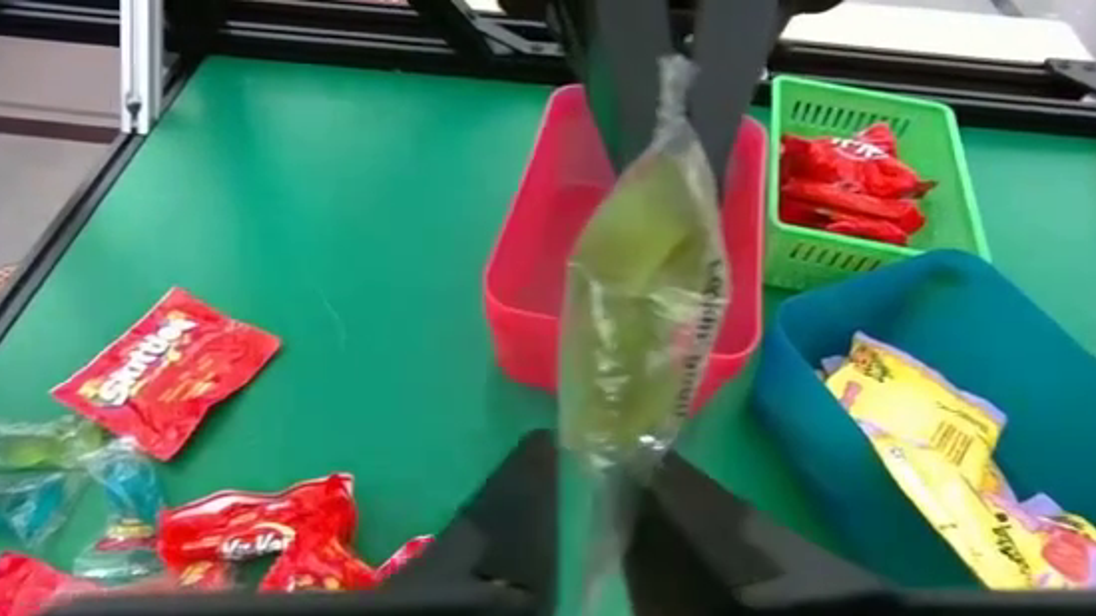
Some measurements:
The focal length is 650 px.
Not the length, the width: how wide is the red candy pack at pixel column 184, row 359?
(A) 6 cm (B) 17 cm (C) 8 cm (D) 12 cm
(C)
